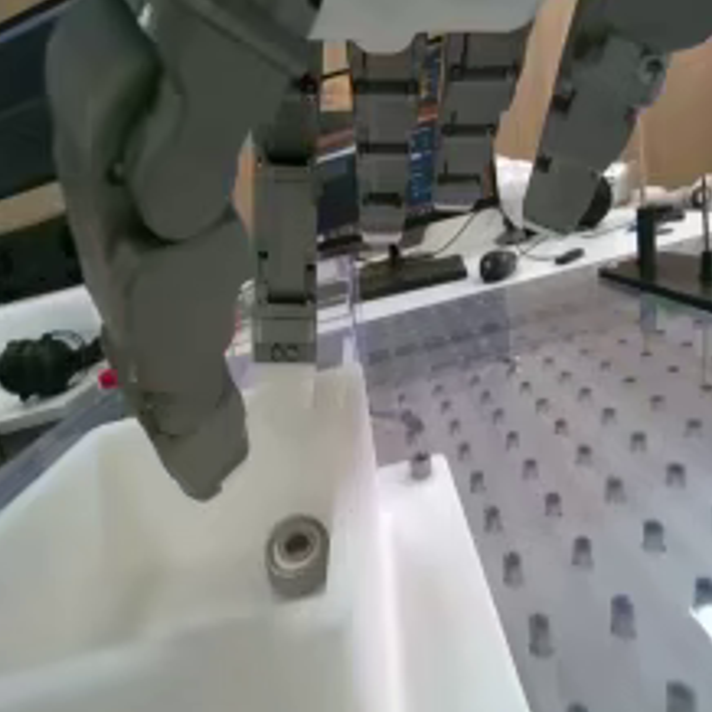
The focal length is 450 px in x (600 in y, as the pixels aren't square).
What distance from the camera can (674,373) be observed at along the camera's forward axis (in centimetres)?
23.9

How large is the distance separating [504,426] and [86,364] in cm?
97.6

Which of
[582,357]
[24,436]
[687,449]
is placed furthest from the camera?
[24,436]

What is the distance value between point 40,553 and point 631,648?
167mm

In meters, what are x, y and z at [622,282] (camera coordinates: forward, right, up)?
(0.394, 0.237, 0.049)

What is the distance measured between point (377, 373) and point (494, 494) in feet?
0.542

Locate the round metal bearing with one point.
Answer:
(298,553)

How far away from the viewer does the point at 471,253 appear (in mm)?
1121

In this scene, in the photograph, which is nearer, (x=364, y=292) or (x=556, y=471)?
(x=556, y=471)

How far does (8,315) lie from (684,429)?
1255 mm

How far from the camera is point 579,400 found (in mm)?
237

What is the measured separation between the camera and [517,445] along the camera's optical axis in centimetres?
21.4

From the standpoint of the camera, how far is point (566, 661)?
120mm

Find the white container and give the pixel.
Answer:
(367, 530)

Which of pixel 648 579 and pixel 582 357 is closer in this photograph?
pixel 648 579

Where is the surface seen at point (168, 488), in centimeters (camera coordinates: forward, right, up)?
(16.8, -7.0, -3.7)

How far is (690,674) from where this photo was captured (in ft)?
0.361

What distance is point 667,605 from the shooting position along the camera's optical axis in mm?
126

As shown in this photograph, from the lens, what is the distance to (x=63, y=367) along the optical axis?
0.869m
